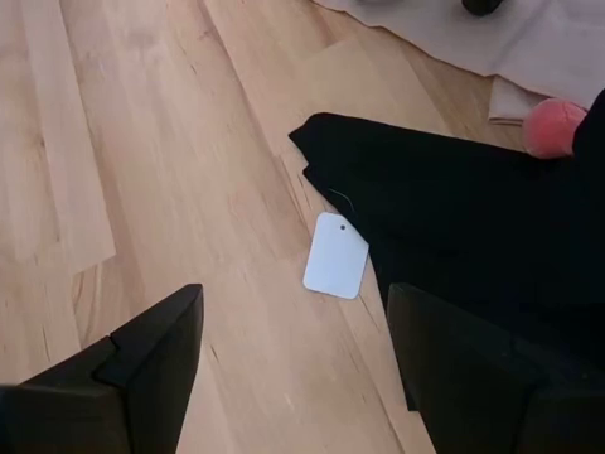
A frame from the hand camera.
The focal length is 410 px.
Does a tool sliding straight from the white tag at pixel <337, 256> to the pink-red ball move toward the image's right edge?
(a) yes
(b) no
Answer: a
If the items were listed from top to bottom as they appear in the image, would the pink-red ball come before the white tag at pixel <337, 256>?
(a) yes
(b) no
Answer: a
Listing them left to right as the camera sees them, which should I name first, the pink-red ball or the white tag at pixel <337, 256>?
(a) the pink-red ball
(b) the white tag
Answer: b
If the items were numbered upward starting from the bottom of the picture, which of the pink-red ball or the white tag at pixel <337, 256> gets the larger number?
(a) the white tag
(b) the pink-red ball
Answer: b
